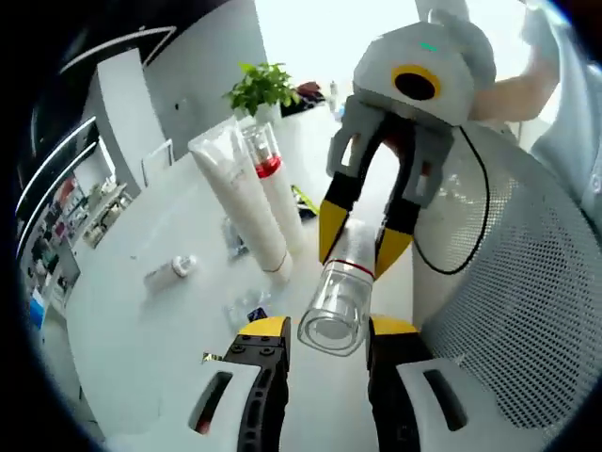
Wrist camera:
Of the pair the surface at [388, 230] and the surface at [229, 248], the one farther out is the surface at [229, 248].
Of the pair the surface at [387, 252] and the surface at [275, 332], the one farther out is the surface at [387, 252].
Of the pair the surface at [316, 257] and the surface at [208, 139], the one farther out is the surface at [316, 257].
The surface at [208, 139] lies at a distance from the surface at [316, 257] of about 18.9 centimetres.
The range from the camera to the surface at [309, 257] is 26.0 centimetres.
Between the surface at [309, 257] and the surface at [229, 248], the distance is 13.7 centimetres.
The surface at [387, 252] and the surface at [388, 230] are 1.6 centimetres apart.
